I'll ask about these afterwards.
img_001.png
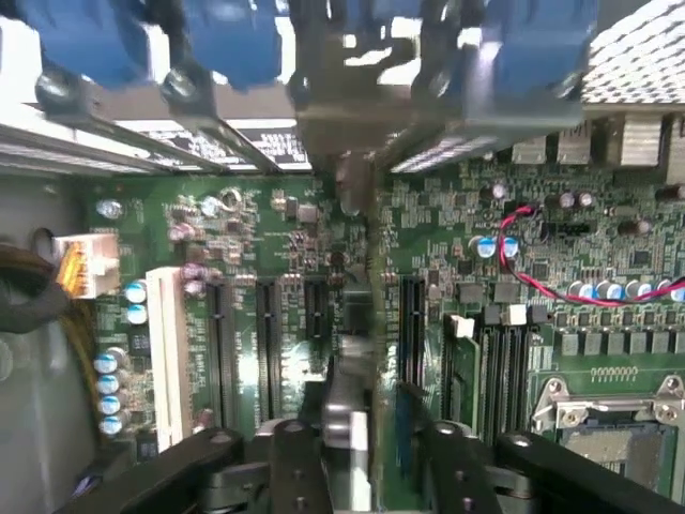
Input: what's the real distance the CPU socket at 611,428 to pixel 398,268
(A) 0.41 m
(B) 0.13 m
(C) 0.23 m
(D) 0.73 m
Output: (B) 0.13 m
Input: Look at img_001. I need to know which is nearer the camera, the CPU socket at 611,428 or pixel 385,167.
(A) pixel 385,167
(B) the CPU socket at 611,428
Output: (A) pixel 385,167
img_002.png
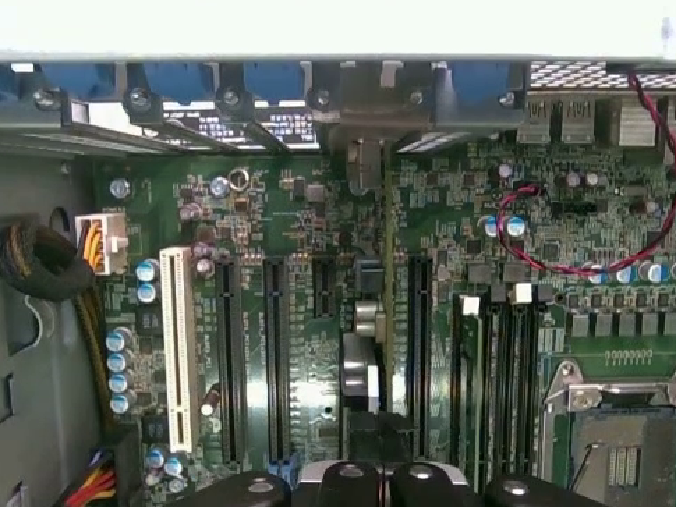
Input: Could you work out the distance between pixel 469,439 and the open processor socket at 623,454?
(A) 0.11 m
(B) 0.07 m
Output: (B) 0.07 m
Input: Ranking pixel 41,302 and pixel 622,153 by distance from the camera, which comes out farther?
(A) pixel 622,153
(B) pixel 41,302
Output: (A) pixel 622,153
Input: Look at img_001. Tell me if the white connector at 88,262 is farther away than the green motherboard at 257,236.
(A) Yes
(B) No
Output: (B) No
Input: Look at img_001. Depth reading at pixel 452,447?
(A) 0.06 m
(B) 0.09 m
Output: (B) 0.09 m
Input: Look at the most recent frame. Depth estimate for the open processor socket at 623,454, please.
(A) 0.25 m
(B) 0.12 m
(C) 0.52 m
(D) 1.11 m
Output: (A) 0.25 m
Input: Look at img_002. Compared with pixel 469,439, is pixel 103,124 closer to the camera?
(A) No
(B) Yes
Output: (B) Yes
